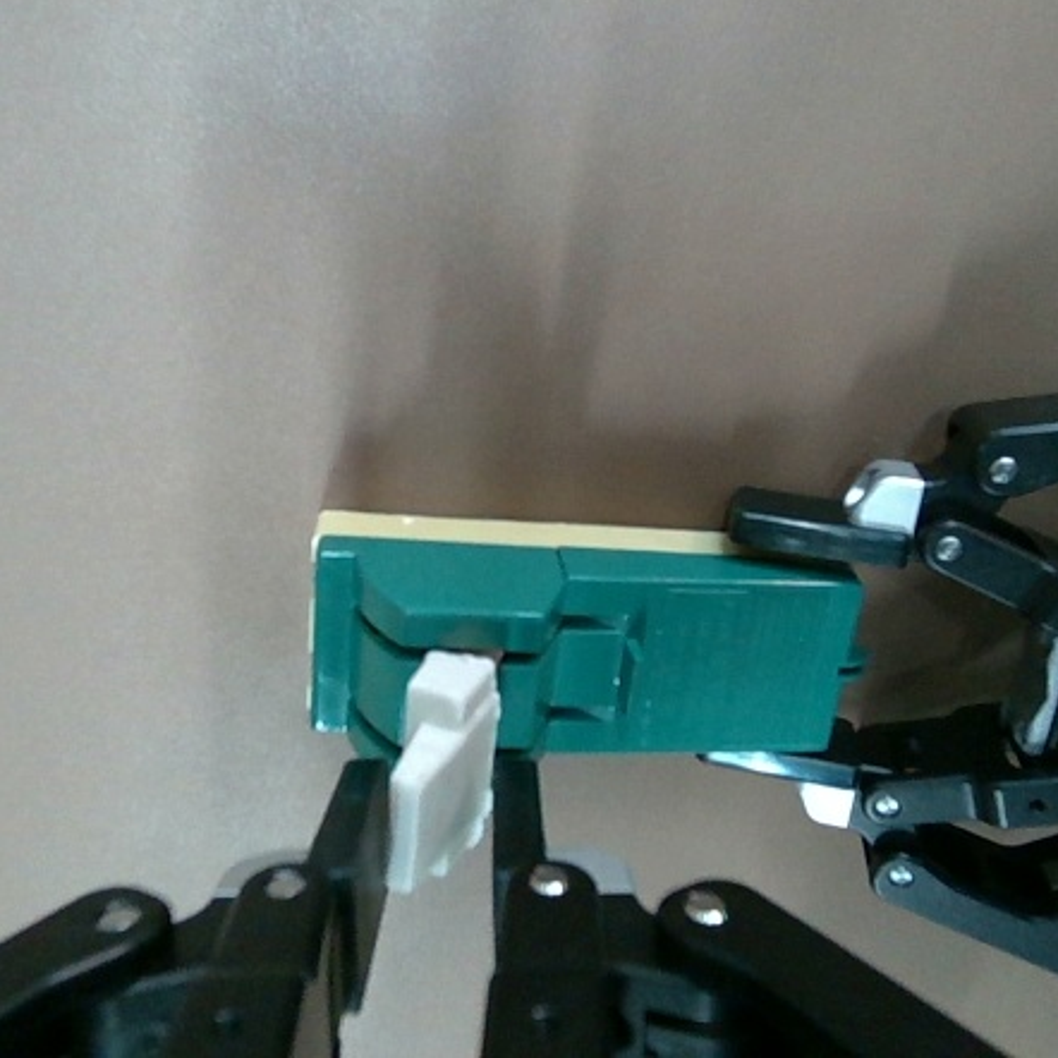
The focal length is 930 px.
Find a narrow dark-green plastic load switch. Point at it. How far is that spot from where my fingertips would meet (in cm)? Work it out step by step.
Where the fingertips would meet: at (438, 824), depth ≈ 16.4 cm
Narrow dark-green plastic load switch: at (633, 637), depth ≈ 19.7 cm
Forward = object depth - fingertip depth = 19.7 - 16.4 = 3.3 cm
Right of the fingertips ≈ 3.9 cm
Down from the fingertips ≈ -2.8 cm
Total distance = √(forward² + right² + down²) = √(3.3² + 3.9² + (-2.8)²) = 5.8 cm
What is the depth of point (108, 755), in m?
0.230
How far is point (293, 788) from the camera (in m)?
0.238
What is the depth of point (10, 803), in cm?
23.2
